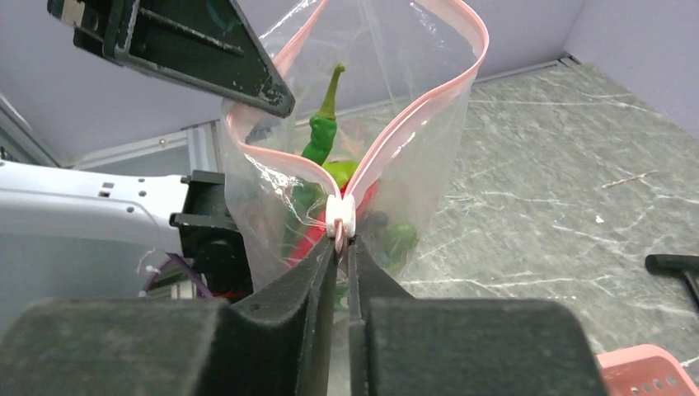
Can you see whether point (194,127) or point (487,190) is farther from the camera?
point (194,127)
which is deeper point (546,297) or point (180,136)
point (180,136)
Point (524,273) closer than point (598,184)? Yes or no?
yes
